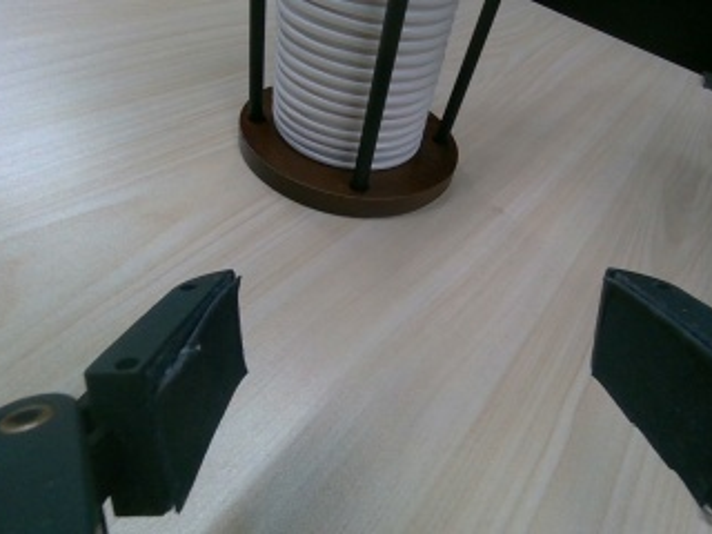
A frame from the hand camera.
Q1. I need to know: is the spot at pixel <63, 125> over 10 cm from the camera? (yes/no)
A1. Yes

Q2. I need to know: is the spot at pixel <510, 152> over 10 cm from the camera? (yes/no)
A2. Yes

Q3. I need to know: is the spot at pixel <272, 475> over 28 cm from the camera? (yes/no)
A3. No

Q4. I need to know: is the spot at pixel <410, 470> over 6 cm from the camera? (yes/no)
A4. Yes

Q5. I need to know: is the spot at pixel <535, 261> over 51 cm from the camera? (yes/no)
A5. No

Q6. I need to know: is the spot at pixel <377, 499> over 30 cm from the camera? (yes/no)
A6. No

